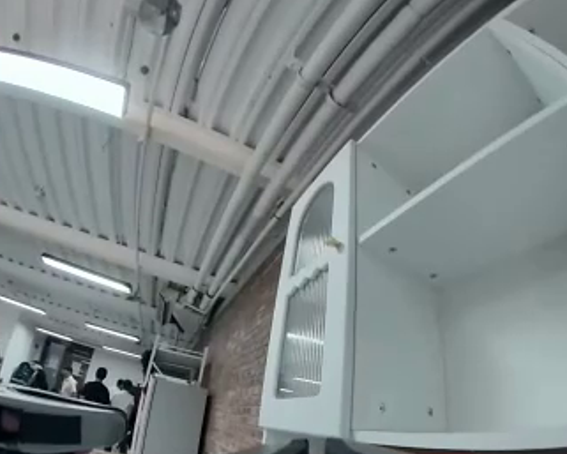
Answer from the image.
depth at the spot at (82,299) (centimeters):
405.9
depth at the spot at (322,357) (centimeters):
38.4
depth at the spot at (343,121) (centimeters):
131.7
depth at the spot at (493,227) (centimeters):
36.6
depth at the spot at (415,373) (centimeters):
36.8
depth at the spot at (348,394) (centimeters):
29.5
